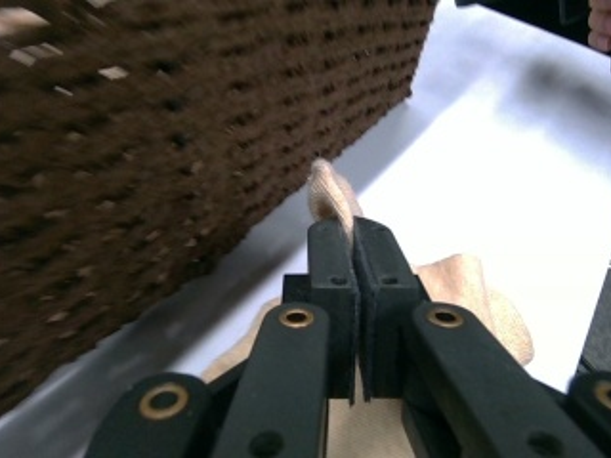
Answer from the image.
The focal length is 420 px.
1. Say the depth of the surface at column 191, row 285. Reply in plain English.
The estimated depth of the surface at column 191, row 285 from the camera is 17.3 cm.
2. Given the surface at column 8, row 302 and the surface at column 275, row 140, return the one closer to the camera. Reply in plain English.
For the surface at column 8, row 302 versus the surface at column 275, row 140, closer to the camera is the surface at column 8, row 302.
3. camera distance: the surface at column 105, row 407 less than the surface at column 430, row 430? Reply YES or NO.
NO
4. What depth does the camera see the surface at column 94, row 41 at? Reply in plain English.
Measured from the camera, the surface at column 94, row 41 is 8.6 cm away.
